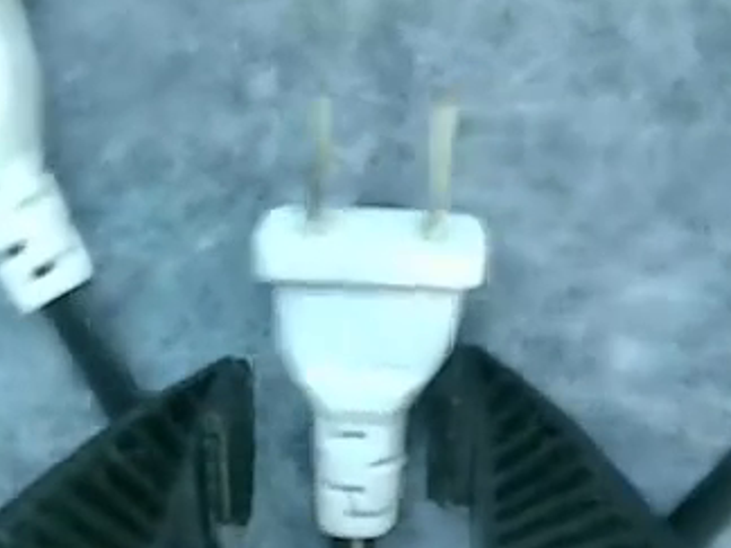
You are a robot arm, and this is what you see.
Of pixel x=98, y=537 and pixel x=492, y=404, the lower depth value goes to pixel x=98, y=537.
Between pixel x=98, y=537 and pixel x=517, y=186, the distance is 0.069 m.
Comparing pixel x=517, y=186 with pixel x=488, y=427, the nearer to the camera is pixel x=488, y=427.
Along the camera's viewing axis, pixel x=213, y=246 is 0.141 m out.
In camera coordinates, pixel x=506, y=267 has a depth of 0.138 m.
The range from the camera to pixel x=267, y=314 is 0.143 m.
